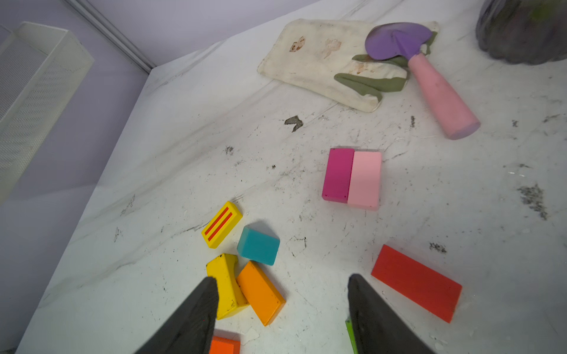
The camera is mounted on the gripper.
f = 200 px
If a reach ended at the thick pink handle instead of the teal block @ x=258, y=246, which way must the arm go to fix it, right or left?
left
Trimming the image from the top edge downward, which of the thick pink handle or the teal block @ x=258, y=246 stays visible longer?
the teal block
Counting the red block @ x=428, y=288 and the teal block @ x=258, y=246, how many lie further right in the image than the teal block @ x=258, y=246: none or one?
one
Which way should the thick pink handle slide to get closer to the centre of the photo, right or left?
left
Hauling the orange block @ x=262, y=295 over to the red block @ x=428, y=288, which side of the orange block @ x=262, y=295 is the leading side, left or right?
right
